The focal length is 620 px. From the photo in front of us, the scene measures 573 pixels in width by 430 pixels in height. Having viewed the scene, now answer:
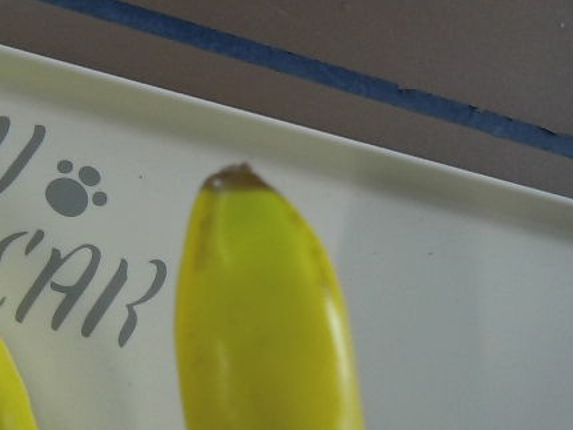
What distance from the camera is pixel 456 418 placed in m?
0.212

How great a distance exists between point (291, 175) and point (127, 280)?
6.8cm

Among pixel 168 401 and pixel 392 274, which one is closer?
pixel 168 401

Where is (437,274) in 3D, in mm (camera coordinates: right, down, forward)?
(53, 21, 224)

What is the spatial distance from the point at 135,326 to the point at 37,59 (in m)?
0.097

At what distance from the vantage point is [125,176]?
0.206 m

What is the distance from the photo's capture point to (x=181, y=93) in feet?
0.728

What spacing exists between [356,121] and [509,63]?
75 millimetres

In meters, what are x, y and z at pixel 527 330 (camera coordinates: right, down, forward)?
(0.085, 0.041, 0.226)

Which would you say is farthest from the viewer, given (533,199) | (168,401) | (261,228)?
(533,199)

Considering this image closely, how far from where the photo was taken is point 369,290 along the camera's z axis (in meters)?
0.217

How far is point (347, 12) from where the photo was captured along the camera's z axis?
0.248 metres

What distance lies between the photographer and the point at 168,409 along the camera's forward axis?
0.190m

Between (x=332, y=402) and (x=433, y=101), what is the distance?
148 mm

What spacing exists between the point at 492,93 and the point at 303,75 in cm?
7.8

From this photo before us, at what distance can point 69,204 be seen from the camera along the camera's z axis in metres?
0.200

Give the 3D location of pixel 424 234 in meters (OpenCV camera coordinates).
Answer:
(0.049, 0.007, 0.227)

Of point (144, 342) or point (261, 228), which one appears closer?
point (261, 228)

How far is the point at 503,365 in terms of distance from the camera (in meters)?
0.221

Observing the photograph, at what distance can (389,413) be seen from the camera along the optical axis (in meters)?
0.207

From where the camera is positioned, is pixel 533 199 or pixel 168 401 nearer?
pixel 168 401

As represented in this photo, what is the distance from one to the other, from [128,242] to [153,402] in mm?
51

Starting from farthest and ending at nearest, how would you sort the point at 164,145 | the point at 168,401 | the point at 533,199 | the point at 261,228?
the point at 533,199
the point at 164,145
the point at 168,401
the point at 261,228
